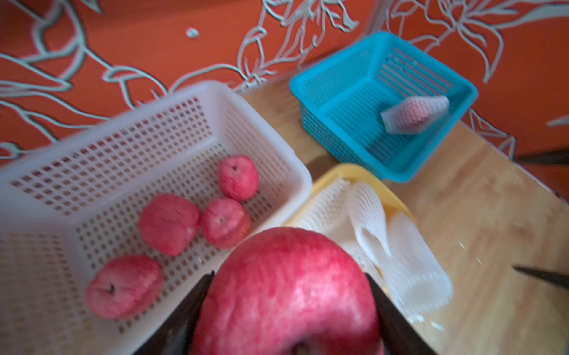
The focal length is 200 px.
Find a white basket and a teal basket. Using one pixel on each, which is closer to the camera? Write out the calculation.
White basket: at (76, 193), depth ≈ 29.3 cm
Teal basket: at (380, 72), depth ≈ 55.4 cm
Comparison: 29.3 < 55.4
Closer: white basket
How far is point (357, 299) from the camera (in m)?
0.07
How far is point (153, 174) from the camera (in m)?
0.36
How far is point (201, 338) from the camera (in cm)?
6.5
